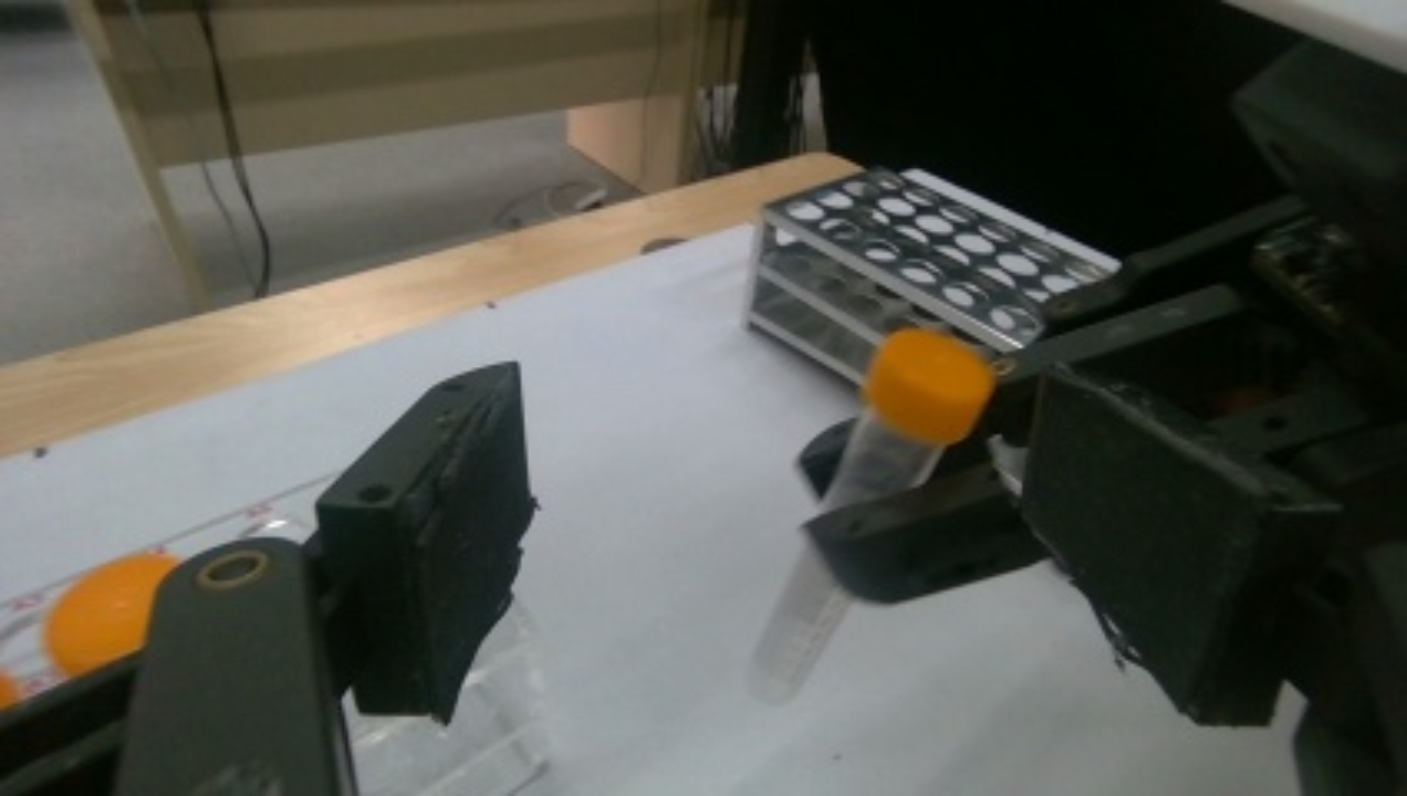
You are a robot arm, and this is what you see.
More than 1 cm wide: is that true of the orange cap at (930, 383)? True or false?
true

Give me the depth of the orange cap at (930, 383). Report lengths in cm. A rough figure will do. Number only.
12

